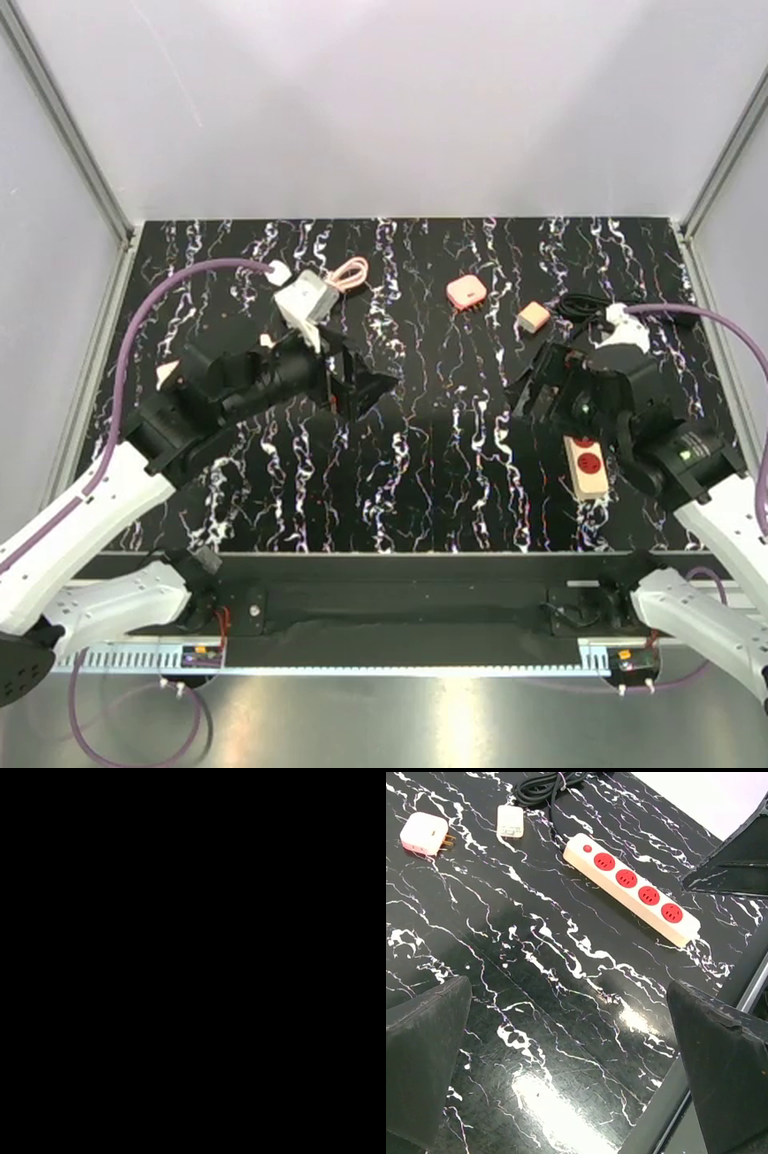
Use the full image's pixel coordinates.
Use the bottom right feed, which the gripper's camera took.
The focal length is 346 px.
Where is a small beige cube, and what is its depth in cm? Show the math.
Location: (512, 821)
Endpoints: (510, 805), (510, 836)
Span in the image = 836 - 805 = 31 px
True span ≈ 5.3 cm
Distance from the camera = focal length × true span / span in the image = 346 × 5.3 / 31 = 59.2 cm
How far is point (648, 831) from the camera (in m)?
0.656
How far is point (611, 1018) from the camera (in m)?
0.468
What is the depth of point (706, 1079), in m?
0.109
